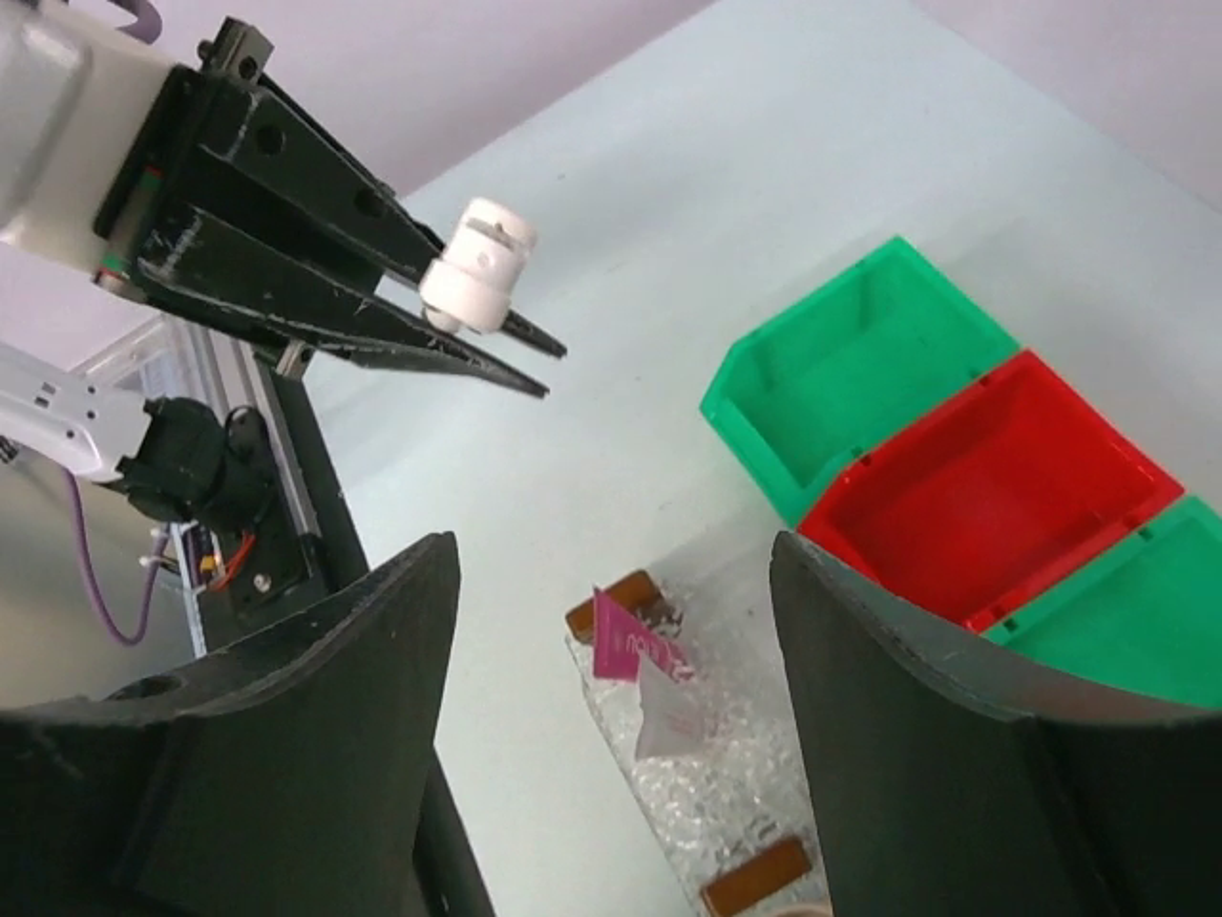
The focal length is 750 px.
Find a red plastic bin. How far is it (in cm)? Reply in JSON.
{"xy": [990, 497], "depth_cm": 51.3}
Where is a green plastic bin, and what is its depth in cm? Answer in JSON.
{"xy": [884, 342], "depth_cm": 58.5}
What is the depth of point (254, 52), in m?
0.201
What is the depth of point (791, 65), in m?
0.744
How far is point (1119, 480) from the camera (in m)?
0.446
